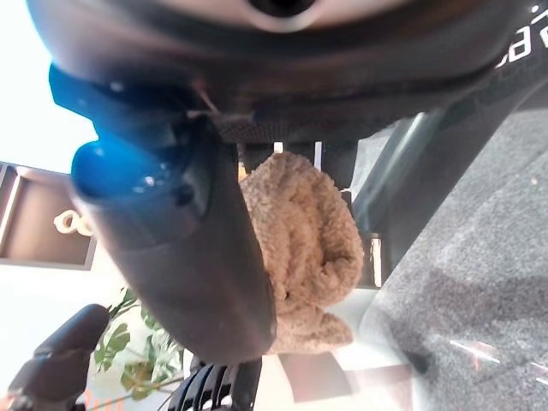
Operator: Camera distance of point (x=241, y=259)? Round it. Spell it out.
Robot: seven centimetres
Operator: Camera distance of point (x=199, y=279)? Round it. Spell it out.
Robot: seven centimetres
Operator: Camera distance of point (x=470, y=320)? Round it. Spell it out.
Robot: forty-seven centimetres
Operator: Camera distance of point (x=253, y=265)? Round it. Spell it out.
Robot: eight centimetres
